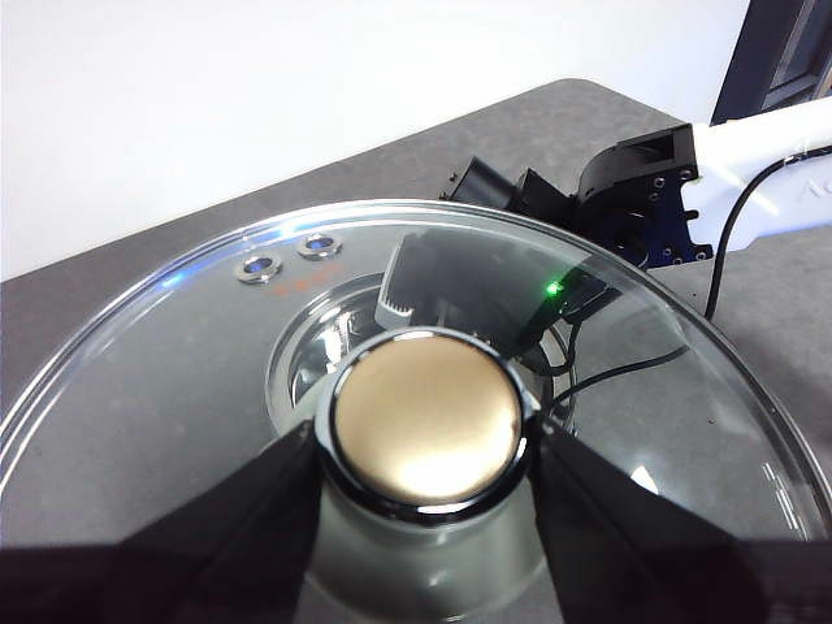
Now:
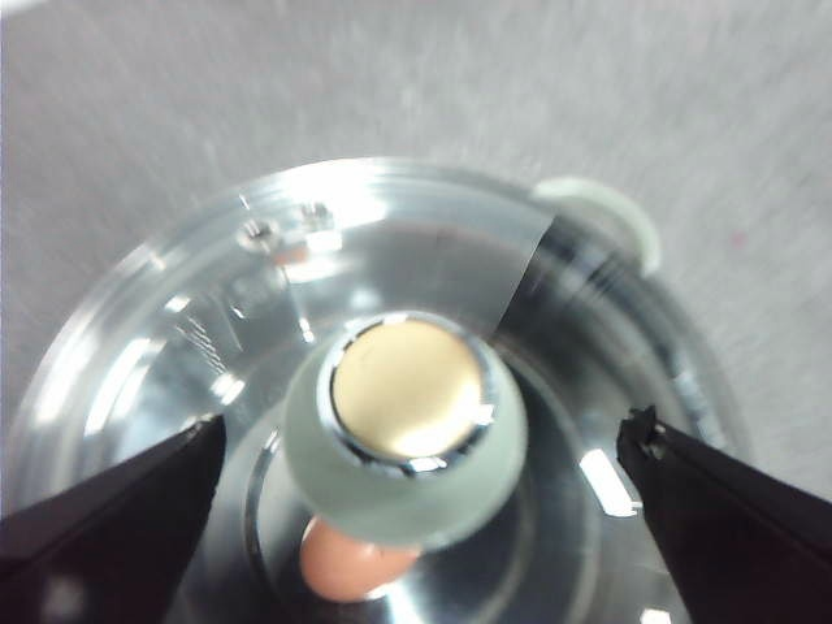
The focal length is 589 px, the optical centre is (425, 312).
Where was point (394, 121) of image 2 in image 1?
hidden
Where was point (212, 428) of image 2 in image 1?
on the gripper
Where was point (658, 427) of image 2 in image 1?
on the gripper
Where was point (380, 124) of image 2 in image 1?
hidden
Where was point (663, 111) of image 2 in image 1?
hidden
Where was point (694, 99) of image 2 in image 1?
hidden
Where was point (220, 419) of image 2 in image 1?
on the gripper
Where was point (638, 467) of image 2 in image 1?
on the gripper
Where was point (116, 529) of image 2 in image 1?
on the gripper
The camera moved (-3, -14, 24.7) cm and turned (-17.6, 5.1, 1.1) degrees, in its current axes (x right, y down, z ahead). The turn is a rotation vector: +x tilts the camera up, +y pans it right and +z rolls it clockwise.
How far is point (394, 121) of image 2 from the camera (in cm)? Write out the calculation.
Same point in image 1: hidden, so can't triangulate
Depth by eye ≈ 46.8 cm
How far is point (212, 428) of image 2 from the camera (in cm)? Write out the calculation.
Same point in image 1: it moves with the camera, so can't triangulate
Depth by eye ≈ 12.2 cm
